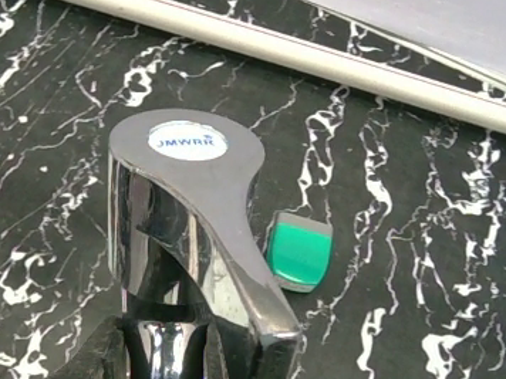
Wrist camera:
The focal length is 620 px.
Operator: If the arms must not cross, with one working from the image's left and the other from its right, which object goes to the right arm, the small green block at <302, 237> or the chrome faucet?
Robot: The small green block
Operator: Measured horizontally, which is nearer the right border of the photo: the chrome faucet or the small green block at <302, 237>?
Robot: The small green block
